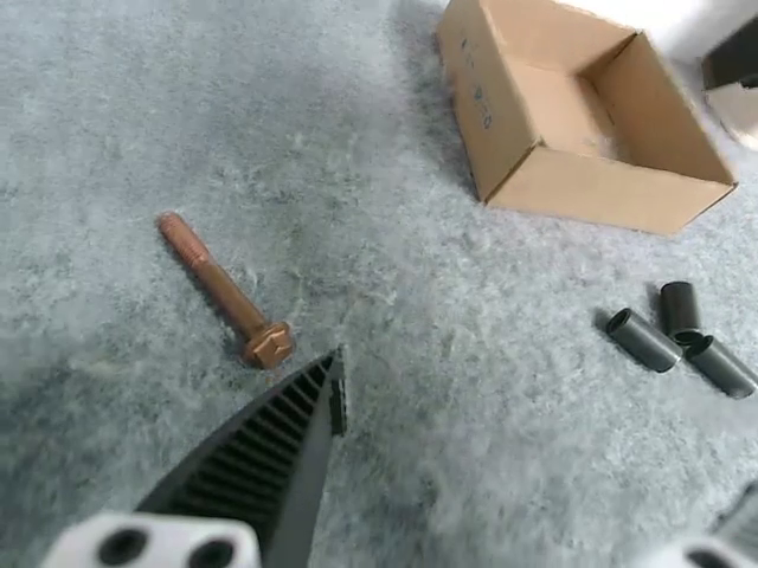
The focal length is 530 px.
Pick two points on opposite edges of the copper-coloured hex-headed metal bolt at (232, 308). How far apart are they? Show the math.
True size ≈ 6.1 cm
Endpoints: (176, 251), (283, 359)
Apparent size = √((283 - 176)² + (359 - 251)²) = 152 px
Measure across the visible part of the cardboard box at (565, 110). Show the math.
True size ≈ 16.1 cm
Endpoints: (452, 91), (703, 133)
Apparent size = √((703 - 452)² + (133 - 91)²) = 254 px
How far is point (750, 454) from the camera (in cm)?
27.7
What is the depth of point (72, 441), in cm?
16.5
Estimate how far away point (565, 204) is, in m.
0.305
